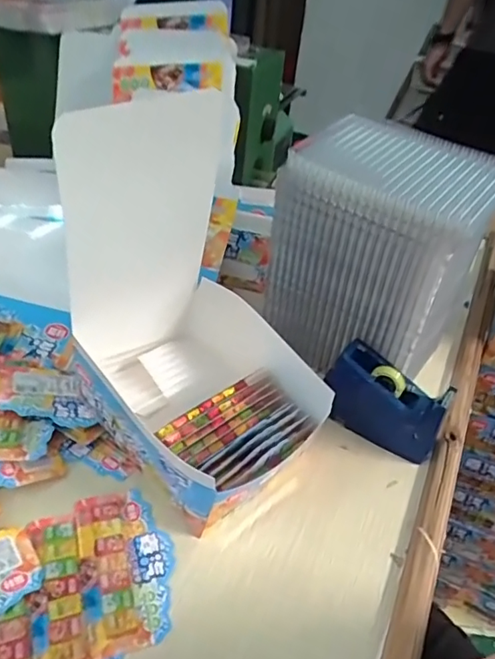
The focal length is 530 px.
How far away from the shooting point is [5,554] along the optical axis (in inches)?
17.77

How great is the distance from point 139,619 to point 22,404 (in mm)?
238

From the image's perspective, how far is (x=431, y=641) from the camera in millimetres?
512

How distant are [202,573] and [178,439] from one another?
120mm

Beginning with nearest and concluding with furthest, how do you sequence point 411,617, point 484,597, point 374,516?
point 411,617 → point 374,516 → point 484,597

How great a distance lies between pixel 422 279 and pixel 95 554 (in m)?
0.393

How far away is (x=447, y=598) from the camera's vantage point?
1066 millimetres

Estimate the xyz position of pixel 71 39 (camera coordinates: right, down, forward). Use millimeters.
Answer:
(-245, -403, 754)

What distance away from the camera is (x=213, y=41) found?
28.63 inches

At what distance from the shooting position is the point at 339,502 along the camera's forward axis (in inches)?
21.25

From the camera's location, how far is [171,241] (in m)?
0.517

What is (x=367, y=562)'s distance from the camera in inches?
19.32

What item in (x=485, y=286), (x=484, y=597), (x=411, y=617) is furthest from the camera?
(x=484, y=597)

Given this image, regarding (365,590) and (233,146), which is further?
(233,146)

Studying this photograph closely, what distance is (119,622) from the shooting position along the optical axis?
1.384ft

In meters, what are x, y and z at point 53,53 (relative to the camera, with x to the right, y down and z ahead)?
(-0.287, -0.409, 0.802)

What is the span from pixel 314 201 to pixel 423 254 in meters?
0.126

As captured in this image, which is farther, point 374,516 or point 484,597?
point 484,597

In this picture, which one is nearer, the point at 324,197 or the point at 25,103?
the point at 324,197

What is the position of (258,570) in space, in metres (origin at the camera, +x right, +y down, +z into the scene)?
(0.010, 0.217, 0.474)

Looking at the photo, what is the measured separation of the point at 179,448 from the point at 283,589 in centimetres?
15.5

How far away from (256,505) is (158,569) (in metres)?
0.114

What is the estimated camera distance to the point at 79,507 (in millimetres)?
503
